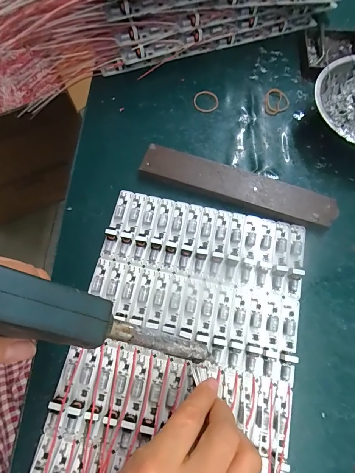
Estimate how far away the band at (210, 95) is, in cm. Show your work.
Endpoints: (193, 102), (218, 102)
True size ≈ 3.0 cm
Apparent size = 218 − 193 = 25 px
Focal length ≈ 280 px
Distance from the camera = focal length × true size / apparent size = 280 × 3.0 / 25 = 33.6 cm
